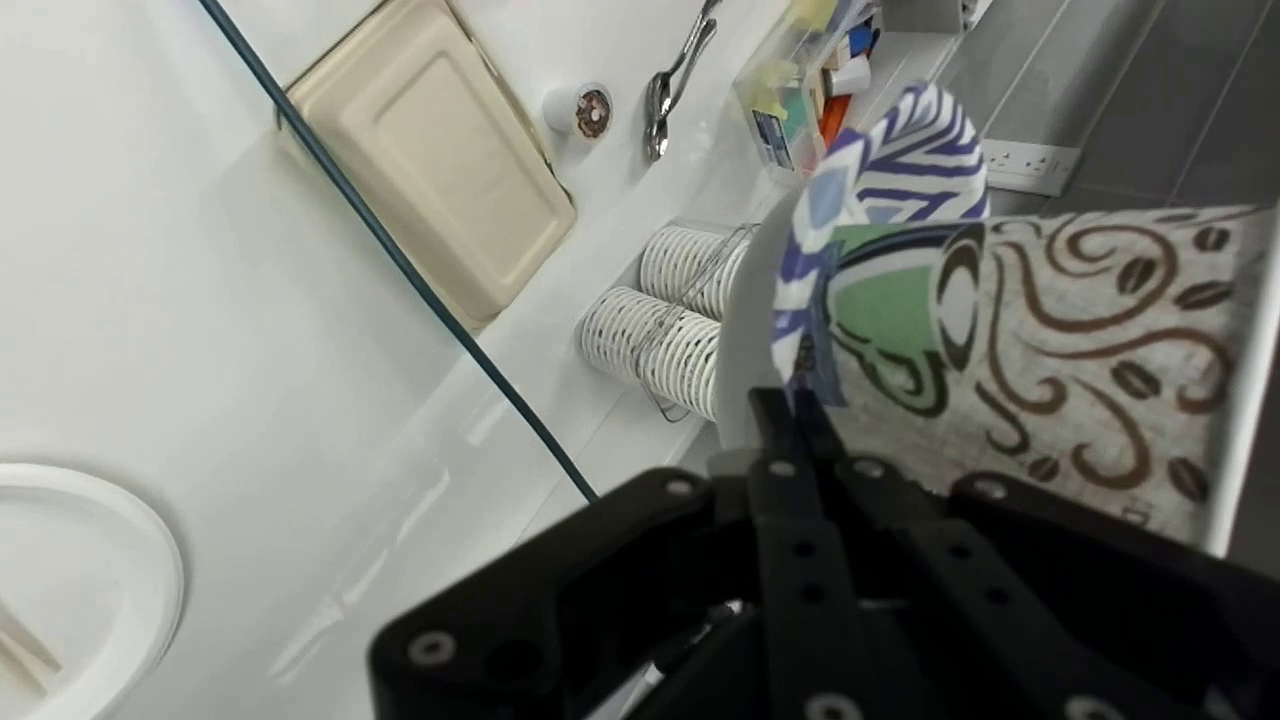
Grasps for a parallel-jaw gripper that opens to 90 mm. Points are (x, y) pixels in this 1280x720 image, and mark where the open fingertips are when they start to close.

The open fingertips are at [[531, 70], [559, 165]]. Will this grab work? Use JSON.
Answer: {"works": false, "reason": "slips"}

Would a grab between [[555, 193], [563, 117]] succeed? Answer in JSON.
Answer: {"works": false, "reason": "finger_hits_object"}

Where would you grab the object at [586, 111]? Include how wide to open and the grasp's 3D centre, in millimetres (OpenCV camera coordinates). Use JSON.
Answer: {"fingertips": [[567, 147], [575, 69]], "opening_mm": 66, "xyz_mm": [-66, -224, 648]}

